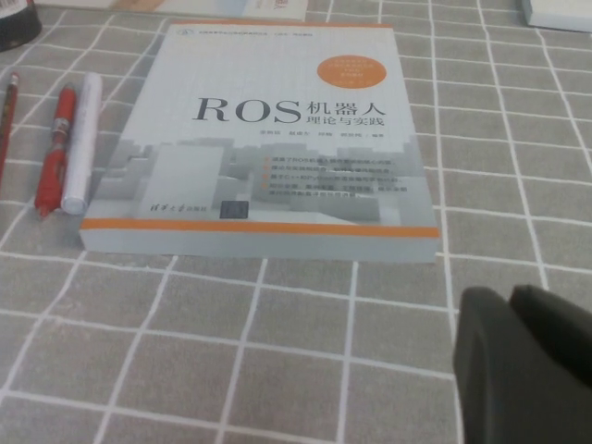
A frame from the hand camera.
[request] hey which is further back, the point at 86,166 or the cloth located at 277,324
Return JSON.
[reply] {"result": "point at 86,166"}
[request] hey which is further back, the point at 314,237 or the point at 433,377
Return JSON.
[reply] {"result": "point at 314,237"}
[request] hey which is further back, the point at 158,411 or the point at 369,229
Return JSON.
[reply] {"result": "point at 369,229"}
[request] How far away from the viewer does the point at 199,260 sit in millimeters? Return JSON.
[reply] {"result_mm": 298}
